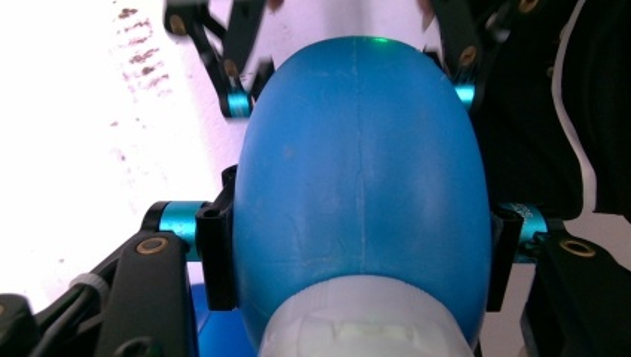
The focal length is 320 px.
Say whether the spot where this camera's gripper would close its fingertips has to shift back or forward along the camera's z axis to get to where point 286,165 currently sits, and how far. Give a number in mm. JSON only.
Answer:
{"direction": "back", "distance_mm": 41}

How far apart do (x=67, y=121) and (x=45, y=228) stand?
12.5 centimetres

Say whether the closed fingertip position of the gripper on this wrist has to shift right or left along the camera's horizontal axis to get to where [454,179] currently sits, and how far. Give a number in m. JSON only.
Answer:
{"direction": "right", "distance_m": 0.022}

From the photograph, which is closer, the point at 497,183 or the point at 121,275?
the point at 121,275

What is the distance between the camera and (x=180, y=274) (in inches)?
2.55

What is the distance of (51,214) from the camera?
328mm

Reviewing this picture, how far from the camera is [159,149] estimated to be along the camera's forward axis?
0.975ft

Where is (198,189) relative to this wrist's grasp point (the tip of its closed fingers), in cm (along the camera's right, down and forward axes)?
(-12.1, 0.3, 19.4)

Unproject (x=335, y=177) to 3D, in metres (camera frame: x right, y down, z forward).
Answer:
(0.004, 0.000, 0.070)

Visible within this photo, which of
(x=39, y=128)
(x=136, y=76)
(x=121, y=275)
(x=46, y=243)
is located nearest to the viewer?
(x=121, y=275)

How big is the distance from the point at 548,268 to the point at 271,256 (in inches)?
2.35

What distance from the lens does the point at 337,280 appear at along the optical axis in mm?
64

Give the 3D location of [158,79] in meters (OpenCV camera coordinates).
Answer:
(-0.135, -0.085, 0.276)

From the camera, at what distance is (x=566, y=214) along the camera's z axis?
384mm

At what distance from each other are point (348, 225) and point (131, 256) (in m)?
0.047

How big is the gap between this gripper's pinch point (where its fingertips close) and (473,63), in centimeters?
7.4

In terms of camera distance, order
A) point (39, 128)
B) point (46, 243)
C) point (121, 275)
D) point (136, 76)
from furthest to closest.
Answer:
point (46, 243)
point (39, 128)
point (136, 76)
point (121, 275)

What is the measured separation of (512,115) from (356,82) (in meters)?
0.358

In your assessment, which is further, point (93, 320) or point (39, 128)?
point (39, 128)

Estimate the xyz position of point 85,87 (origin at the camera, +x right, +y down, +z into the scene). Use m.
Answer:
(-0.203, -0.081, 0.282)

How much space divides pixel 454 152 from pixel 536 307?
0.039m

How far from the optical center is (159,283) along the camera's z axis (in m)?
0.062

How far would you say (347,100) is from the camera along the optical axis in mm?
74

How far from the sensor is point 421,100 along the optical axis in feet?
0.248

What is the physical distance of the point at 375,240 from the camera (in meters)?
0.068

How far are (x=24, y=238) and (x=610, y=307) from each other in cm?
46.1

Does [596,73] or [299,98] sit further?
[596,73]
